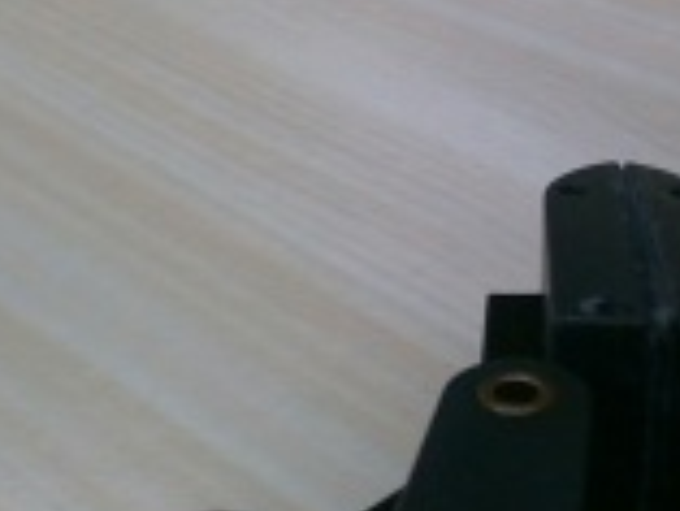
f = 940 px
The depth of the spot at (452, 456) is 2.5in.
The z-distance from the camera to the spot at (136, 331) is 6.1in.
The z-distance from the camera to the spot at (651, 404) is 2.9in.
The picture puts the spot at (10, 62) at a depth of 7.4in.
The direct distance between the spot at (10, 62) and the spot at (452, 456) works out to 5.9in.
In this image, the depth of the spot at (32, 197) is roughly 6.8in.
The spot at (275, 283) lies at roughly 6.0in from the camera.
The distance between the camera and the spot at (656, 32) comes out to 5.9in.
